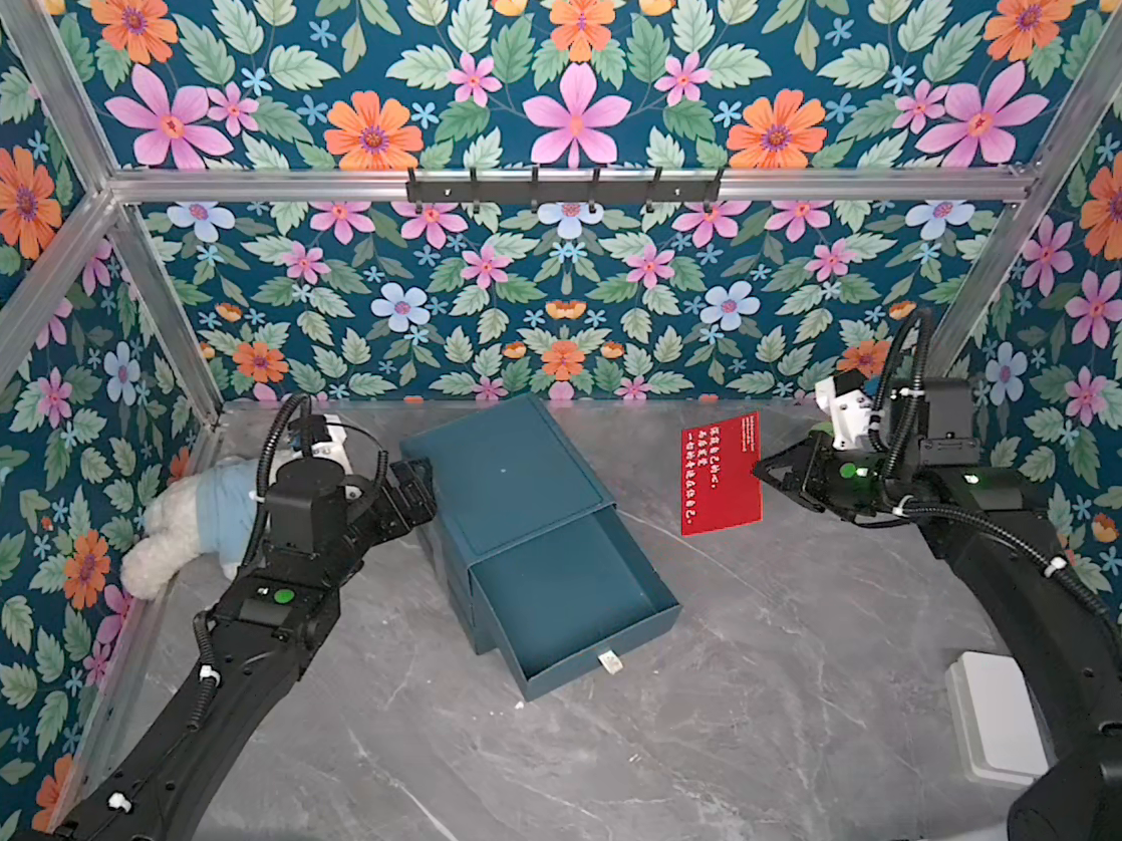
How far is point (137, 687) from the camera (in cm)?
93.1
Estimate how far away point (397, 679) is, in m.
0.931
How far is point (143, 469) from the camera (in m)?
1.088
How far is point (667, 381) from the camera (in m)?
1.224
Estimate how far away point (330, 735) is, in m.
0.890
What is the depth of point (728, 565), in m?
1.035
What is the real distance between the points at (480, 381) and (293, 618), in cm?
71.7
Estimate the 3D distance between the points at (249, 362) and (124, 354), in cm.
19.7
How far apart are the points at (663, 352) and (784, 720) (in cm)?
58.1
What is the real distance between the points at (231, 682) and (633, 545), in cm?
43.8
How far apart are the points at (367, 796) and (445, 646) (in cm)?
20.1
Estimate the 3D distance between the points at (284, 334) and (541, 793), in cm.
77.1
